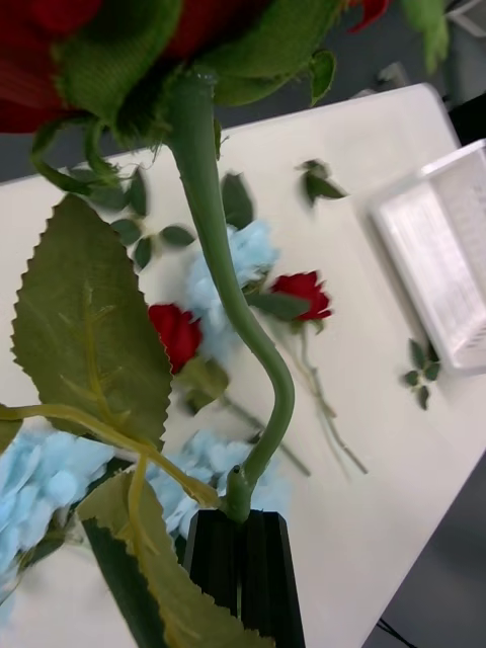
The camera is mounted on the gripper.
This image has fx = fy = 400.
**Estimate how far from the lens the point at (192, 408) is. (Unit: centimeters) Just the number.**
46.4

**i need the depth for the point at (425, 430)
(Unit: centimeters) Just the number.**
69.5

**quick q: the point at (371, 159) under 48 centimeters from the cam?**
Nope

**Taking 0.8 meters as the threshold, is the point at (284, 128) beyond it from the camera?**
Nope

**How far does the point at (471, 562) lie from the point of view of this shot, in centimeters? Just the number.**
187.4

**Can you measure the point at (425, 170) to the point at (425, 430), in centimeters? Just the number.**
43.9

